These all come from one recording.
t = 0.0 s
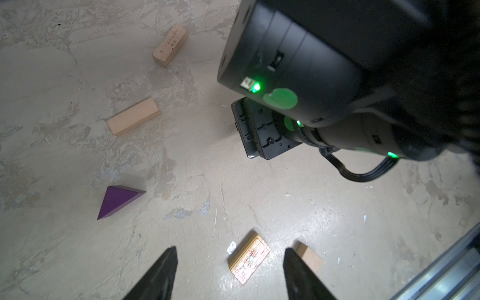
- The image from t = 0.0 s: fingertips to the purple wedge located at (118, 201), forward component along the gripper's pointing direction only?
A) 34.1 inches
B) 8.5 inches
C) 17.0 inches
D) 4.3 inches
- D) 4.3 inches
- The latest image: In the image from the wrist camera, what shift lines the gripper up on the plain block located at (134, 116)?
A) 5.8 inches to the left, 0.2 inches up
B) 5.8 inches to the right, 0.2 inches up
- A) 5.8 inches to the left, 0.2 inches up
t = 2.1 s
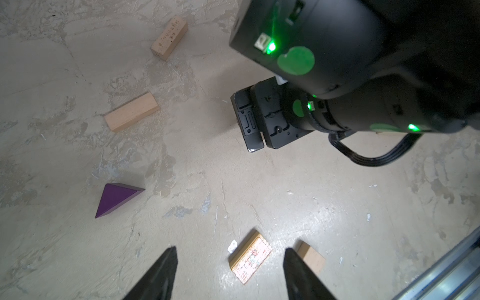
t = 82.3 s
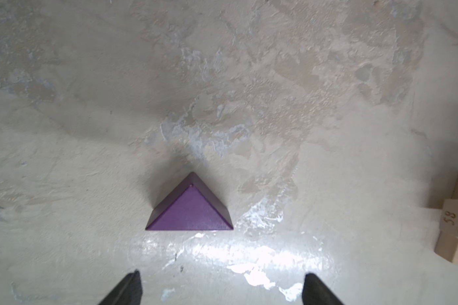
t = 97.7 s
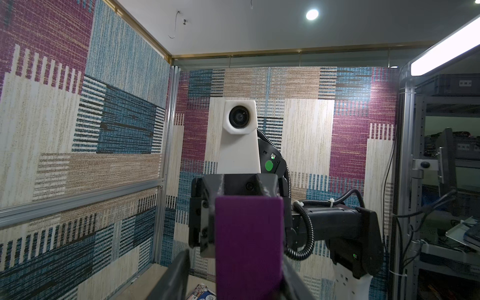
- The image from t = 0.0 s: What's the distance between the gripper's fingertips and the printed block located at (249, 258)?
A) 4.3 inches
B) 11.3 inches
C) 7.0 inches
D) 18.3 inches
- C) 7.0 inches
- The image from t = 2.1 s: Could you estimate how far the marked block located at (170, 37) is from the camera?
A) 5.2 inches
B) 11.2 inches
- B) 11.2 inches
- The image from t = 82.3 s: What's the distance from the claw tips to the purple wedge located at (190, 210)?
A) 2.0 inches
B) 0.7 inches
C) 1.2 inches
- A) 2.0 inches
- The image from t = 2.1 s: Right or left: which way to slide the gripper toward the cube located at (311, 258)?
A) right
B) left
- A) right
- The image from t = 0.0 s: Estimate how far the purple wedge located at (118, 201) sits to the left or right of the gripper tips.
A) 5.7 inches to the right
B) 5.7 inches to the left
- B) 5.7 inches to the left
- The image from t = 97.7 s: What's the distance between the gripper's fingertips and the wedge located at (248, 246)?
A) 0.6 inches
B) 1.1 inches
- B) 1.1 inches
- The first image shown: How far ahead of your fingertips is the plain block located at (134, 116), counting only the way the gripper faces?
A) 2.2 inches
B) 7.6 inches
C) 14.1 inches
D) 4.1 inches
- B) 7.6 inches
